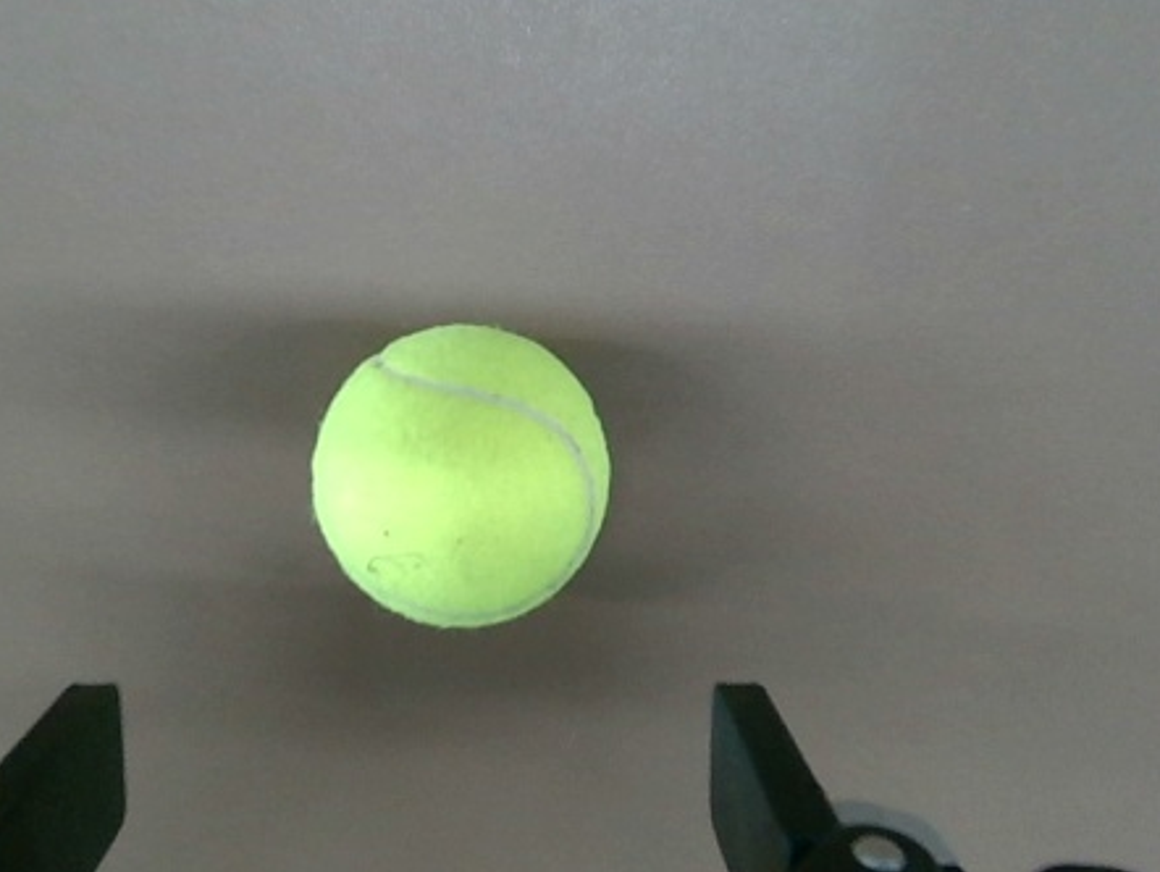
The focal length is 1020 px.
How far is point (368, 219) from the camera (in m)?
0.25
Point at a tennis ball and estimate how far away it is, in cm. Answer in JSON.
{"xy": [460, 463], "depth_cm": 20.7}
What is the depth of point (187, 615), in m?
0.27
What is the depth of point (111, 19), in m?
0.24
